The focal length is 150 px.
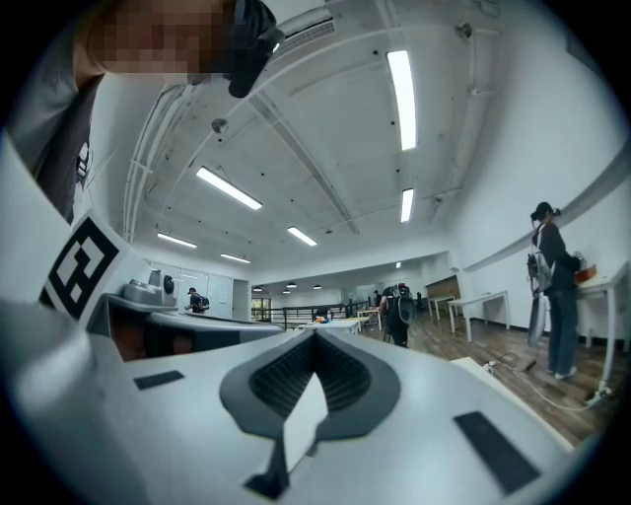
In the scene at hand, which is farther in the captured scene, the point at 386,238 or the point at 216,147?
the point at 386,238

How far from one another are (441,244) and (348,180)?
127.75 inches

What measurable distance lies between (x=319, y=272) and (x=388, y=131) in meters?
4.276

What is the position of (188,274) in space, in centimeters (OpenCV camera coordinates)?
(-441.2, 64.2, 417.1)

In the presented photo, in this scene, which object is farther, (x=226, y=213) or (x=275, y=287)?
(x=275, y=287)

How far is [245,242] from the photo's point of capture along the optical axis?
5.246 m

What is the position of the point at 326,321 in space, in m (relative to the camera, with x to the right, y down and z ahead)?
(0.165, 1.119, 2.438)

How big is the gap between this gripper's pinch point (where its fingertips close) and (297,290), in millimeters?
5933

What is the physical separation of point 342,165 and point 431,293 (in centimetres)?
559.8

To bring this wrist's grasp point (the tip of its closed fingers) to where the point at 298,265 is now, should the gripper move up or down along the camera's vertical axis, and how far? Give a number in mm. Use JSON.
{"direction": "down", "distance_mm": 314}

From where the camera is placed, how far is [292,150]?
6.946 feet

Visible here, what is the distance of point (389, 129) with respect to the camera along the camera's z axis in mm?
1734

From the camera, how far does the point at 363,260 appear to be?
459.4 centimetres

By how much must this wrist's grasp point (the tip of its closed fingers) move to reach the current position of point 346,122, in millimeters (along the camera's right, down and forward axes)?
(431, -1981, 1603)

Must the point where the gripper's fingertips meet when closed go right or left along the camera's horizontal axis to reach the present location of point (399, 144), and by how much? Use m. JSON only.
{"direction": "right", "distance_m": 1.382}

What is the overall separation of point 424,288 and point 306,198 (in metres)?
5.264

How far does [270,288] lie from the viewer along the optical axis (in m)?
5.789

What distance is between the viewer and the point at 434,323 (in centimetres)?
359.1

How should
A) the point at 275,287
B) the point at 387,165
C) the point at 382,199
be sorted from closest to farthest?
the point at 387,165 < the point at 382,199 < the point at 275,287

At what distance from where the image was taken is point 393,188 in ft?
9.772

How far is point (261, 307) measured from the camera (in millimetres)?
5534

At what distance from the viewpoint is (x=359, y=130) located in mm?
1816

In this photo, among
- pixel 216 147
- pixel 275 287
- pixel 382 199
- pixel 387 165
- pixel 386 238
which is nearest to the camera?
pixel 216 147

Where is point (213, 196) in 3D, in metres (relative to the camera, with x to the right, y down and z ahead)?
(-2.480, -1.418, 3.006)

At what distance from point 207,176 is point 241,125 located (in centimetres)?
91.2

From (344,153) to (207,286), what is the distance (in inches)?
229.64

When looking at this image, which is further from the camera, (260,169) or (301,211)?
(301,211)
